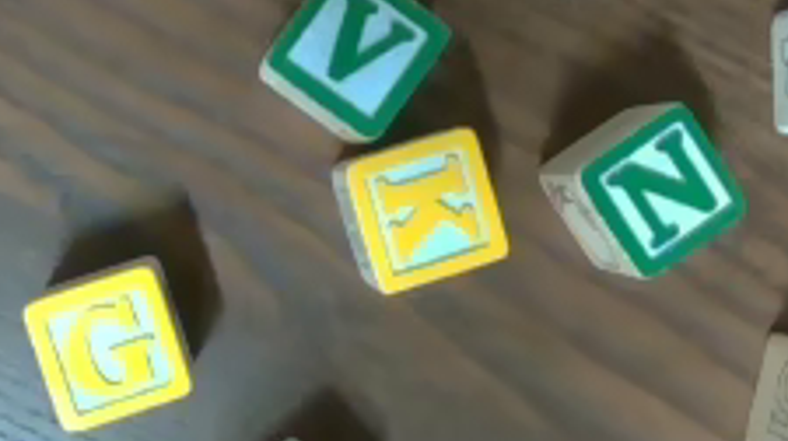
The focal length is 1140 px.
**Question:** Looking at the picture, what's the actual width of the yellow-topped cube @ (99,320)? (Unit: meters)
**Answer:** 0.030 meters

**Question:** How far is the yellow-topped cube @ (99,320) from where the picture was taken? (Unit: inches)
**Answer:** 9.7 inches

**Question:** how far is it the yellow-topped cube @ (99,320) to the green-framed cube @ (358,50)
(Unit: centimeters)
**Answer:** 8.1 centimeters

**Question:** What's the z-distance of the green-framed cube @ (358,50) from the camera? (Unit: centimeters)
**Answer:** 24.6 centimeters

